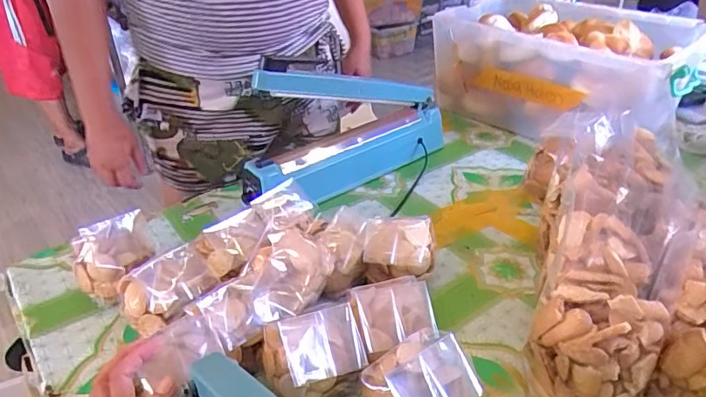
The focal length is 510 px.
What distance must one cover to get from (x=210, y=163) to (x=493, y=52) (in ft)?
1.953

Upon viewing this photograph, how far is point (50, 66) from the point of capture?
7.119 ft

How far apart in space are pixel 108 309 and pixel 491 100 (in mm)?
788

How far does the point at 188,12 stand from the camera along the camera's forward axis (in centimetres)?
76.8

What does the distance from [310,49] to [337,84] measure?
129mm

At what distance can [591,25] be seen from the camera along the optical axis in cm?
104.7

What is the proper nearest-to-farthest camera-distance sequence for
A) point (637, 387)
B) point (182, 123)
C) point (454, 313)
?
point (637, 387) → point (454, 313) → point (182, 123)

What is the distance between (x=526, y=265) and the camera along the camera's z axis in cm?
69.6

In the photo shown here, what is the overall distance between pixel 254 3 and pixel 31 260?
0.485 metres

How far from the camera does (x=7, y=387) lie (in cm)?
108.9

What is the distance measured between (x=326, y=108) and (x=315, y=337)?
58.1cm

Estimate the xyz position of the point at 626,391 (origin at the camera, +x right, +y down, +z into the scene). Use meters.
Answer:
(0.252, 0.178, 0.474)

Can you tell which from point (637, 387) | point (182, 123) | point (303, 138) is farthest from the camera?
point (303, 138)

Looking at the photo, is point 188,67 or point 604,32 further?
point 604,32

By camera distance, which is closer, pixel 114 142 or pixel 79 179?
pixel 114 142

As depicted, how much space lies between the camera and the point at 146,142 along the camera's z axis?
0.937 meters

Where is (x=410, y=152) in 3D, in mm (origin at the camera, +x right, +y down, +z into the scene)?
(105, -84, 939)

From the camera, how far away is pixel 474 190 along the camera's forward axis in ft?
2.835

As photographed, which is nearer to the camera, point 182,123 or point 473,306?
point 473,306

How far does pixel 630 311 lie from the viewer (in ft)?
1.567

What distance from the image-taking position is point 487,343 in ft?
1.974

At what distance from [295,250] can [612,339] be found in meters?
0.318

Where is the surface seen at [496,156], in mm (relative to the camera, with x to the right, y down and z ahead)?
(268, -79, 958)
